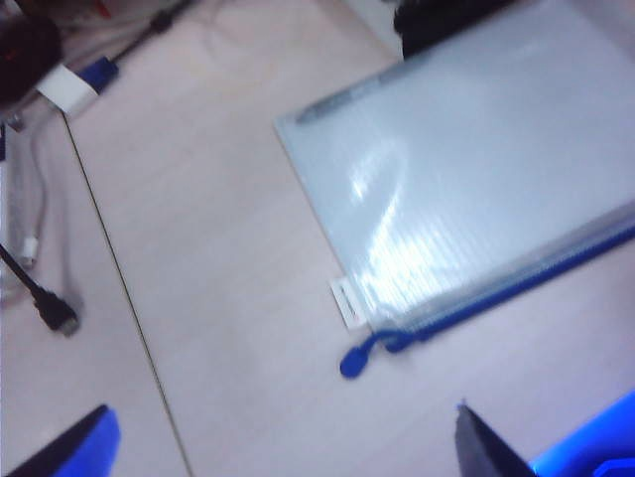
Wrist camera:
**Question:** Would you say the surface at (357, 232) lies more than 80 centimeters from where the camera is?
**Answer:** Nope.

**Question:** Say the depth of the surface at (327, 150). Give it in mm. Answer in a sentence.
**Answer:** The estimated depth of the surface at (327, 150) from the camera is 405 millimeters.

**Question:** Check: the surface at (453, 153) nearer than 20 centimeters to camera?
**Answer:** Nope.

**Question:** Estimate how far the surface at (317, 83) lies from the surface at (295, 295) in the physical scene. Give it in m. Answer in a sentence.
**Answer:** A straight line from the surface at (295, 295) to the surface at (317, 83) would be 0.217 meters long.

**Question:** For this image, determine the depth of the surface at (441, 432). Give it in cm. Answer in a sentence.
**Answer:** Looking through the camera, the surface at (441, 432) is about 29.1 centimeters away.

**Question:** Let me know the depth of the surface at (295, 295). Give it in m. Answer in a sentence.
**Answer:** The distance between the lens and the surface at (295, 295) is 0.350 meters.

